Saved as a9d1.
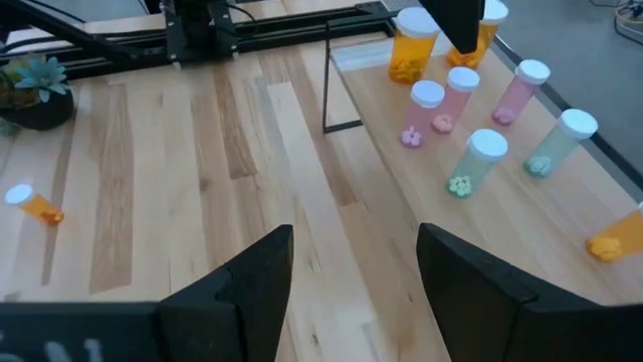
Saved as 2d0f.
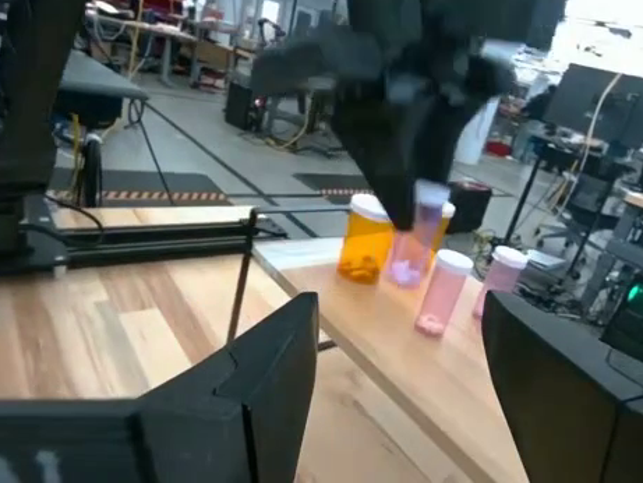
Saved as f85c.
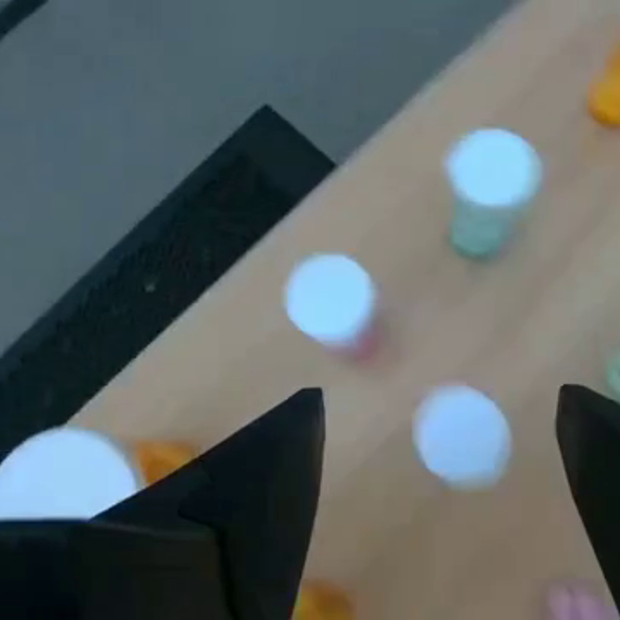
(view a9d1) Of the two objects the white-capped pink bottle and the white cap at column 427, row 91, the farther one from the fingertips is the white-capped pink bottle.
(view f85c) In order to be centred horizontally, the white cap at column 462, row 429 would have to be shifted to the left.
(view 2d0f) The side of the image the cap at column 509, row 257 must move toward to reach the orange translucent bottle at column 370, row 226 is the left.
